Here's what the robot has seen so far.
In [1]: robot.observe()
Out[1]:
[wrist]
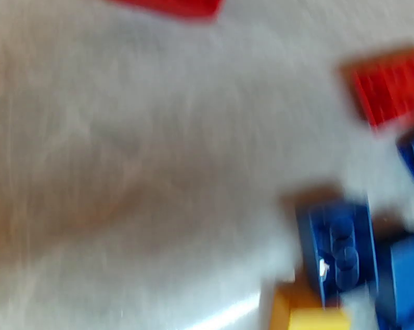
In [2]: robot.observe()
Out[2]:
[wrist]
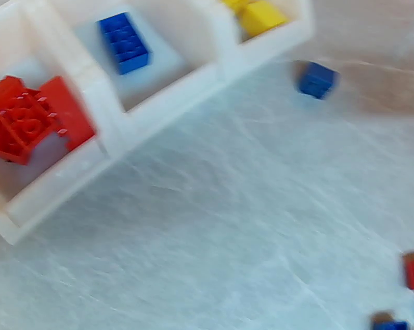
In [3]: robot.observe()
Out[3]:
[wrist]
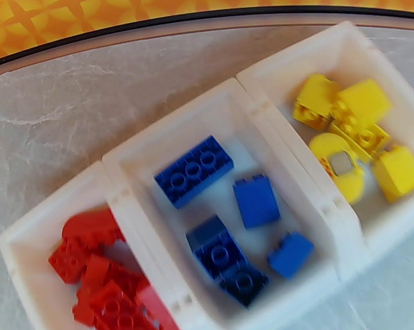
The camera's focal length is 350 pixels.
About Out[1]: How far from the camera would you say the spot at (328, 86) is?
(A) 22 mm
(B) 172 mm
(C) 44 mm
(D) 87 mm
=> B
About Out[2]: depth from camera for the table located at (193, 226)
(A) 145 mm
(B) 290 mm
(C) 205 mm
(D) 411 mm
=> B
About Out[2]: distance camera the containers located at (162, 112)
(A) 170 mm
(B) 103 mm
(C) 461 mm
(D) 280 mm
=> D
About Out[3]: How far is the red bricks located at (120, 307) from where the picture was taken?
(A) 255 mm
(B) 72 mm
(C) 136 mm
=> A
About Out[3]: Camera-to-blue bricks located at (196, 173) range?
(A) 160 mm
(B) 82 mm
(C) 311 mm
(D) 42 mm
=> C
